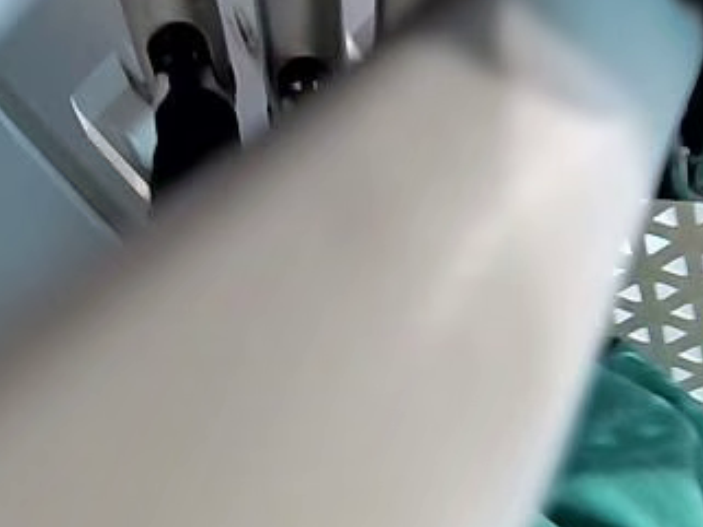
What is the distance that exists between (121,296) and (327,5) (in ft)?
0.228

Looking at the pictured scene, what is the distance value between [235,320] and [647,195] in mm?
62

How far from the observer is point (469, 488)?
2.71 inches

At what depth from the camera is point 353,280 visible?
0.067 m

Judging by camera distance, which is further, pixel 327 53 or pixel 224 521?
pixel 327 53

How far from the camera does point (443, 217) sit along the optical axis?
7.1 cm

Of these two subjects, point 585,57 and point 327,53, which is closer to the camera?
point 585,57

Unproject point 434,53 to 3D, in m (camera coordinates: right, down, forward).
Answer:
(0.009, -0.024, 0.076)

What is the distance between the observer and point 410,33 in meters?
0.079

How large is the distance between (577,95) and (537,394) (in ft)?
0.116

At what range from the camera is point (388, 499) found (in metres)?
0.065

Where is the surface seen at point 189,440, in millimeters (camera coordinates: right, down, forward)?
(-14, 15, 60)

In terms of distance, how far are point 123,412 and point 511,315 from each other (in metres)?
0.039

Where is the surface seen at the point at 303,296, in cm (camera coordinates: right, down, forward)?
(-0.5, 0.3, 6.5)

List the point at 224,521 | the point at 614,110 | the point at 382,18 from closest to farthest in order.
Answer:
the point at 224,521, the point at 614,110, the point at 382,18

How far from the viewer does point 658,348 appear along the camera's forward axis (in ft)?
0.814

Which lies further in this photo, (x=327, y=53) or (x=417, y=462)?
(x=327, y=53)

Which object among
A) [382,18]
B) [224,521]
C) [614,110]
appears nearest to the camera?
[224,521]

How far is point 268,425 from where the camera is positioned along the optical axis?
6.2 cm

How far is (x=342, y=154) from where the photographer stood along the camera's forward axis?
6.9 cm

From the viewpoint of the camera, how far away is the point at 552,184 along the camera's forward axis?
7.8 centimetres

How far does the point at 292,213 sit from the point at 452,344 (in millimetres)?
21

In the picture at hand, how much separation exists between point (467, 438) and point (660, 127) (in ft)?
0.154
